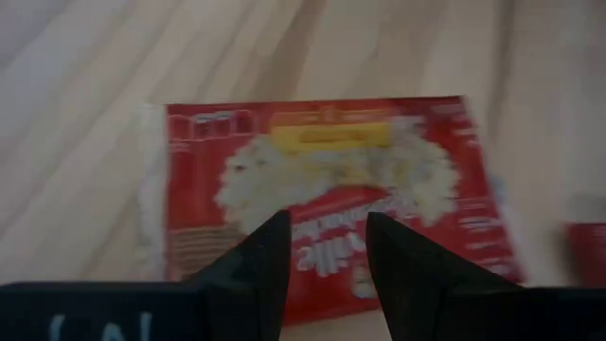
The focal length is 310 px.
Q1. Tell me the distance from the viewpoint to the surface at [557, 263]. Answer in inches.
A1. 6.6

Q2. Identify whichever of the surface at [160, 237] and the surface at [101, 26] lies farther from the camera.
A2. surface at [101, 26]

Q3. Need the closer of the surface at [456, 91] and the surface at [127, 130] to the camera.
A3. surface at [127, 130]

